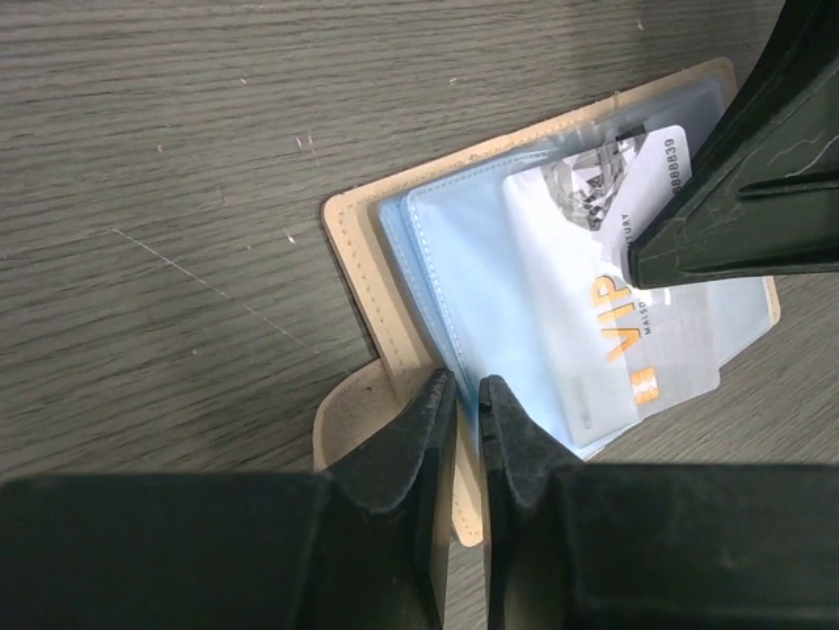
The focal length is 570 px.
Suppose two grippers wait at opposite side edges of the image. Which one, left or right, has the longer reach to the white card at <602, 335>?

left

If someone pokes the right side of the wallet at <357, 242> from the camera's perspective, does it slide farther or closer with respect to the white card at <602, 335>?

farther

